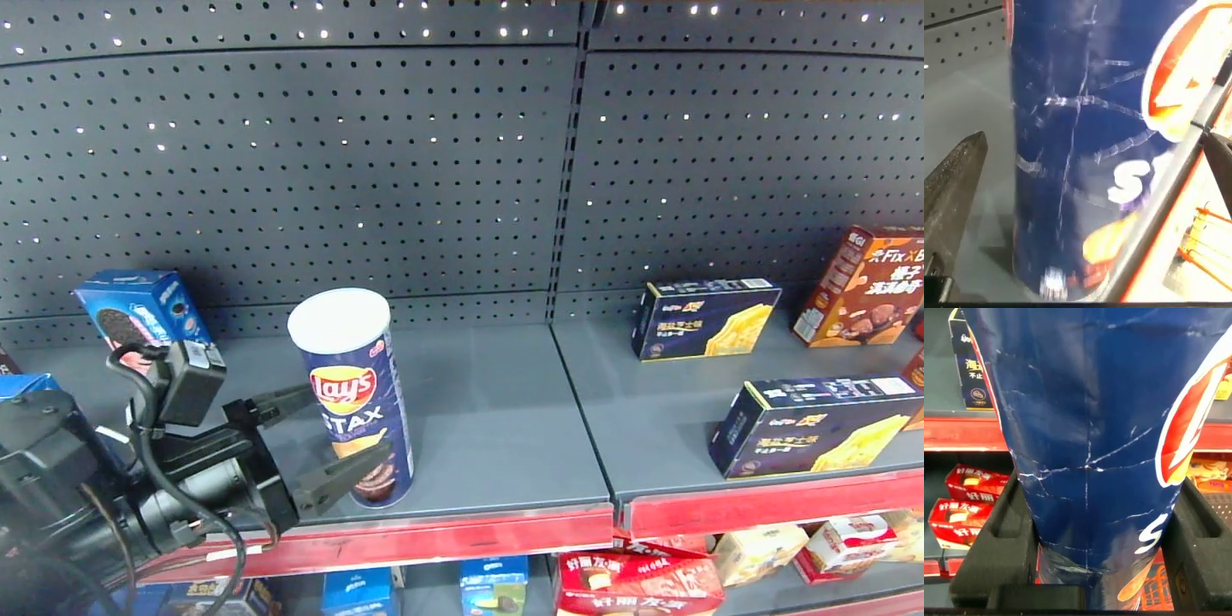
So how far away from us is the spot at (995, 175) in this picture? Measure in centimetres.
20.0 cm

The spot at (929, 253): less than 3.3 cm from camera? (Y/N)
N

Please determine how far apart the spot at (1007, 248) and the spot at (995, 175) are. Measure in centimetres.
5.4 cm

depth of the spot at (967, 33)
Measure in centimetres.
26.0 cm

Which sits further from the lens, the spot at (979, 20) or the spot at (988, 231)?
the spot at (979, 20)

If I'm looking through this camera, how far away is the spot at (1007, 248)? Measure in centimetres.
16.8 cm

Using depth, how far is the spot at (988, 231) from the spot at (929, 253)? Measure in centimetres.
10.1 cm

